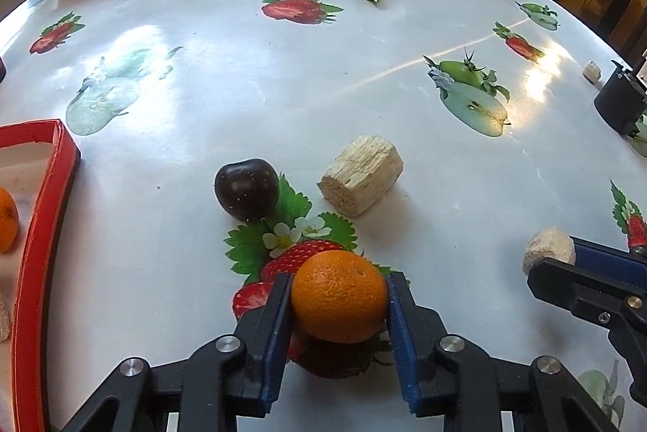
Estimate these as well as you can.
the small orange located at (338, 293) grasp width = 0.033 m.
